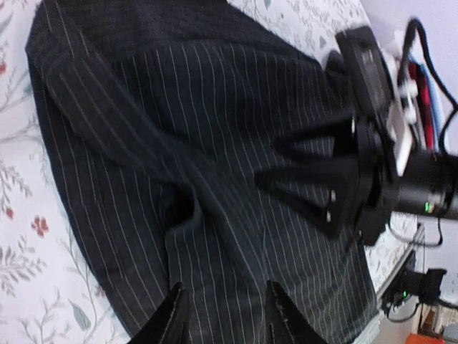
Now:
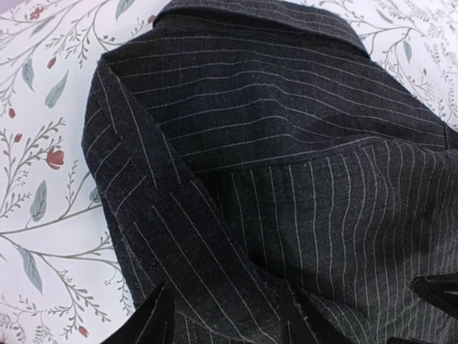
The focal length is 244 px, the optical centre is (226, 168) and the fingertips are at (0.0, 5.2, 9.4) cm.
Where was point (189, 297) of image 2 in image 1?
[92, 122]
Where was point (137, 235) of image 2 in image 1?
[61, 83]
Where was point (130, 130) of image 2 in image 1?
[57, 22]
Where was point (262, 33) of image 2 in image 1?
out of view
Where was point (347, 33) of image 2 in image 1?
out of view
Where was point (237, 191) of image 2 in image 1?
[124, 74]
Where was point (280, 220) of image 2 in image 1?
[153, 89]
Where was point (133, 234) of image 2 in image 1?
[58, 83]
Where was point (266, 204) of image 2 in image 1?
[144, 79]
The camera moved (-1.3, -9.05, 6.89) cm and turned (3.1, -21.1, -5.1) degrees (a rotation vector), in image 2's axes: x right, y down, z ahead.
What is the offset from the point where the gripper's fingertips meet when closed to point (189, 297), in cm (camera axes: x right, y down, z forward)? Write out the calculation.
Same point in image 1: (92, 122)
Lens distortion: too large to triangulate
Depth by eye ≈ 10.5 cm
Right of the camera ≈ -1.8 cm
Down from the camera ≈ 6.2 cm
Offset = (right, down, depth) − fingertips = (-1.8, 6.2, 10.5) − (0.0, 5.2, 9.4) = (-1.8, 1.0, 1.1) cm
Is that point where the fingertips would close? maybe
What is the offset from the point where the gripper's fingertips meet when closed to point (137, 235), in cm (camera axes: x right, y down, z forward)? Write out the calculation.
Same point in image 1: (61, 83)
Lens distortion: too large to triangulate
Depth by eye ≈ 10.4 cm
Right of the camera ≈ -4.1 cm
Down from the camera ≈ 3.1 cm
Offset = (right, down, depth) − fingertips = (-4.1, 3.1, 10.4) − (0.0, 5.2, 9.4) = (-4.1, -2.1, 1.0) cm
Is that point where the fingertips would close? no
